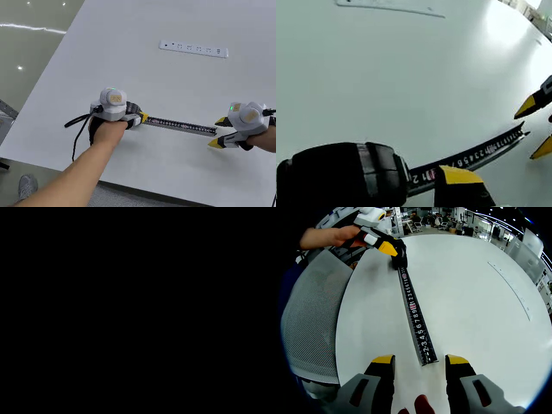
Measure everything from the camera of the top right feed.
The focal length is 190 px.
The tape measure case located at (342, 192) sits 72 mm from the camera.
The distance between the lens and point (350, 96) is 216 mm.
Along the camera's viewing axis, point (413, 141) is 214 mm out.
